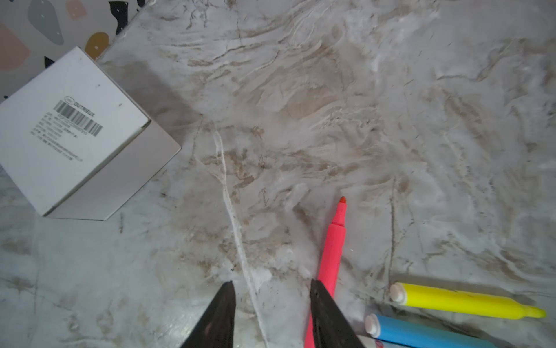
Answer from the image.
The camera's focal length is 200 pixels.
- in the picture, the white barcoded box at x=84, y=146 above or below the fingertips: above
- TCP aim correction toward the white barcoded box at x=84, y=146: 134 millimetres to the left, 46 millimetres up
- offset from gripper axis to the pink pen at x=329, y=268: 44 millimetres to the right, 43 millimetres down
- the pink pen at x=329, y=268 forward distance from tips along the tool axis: 49 millimetres
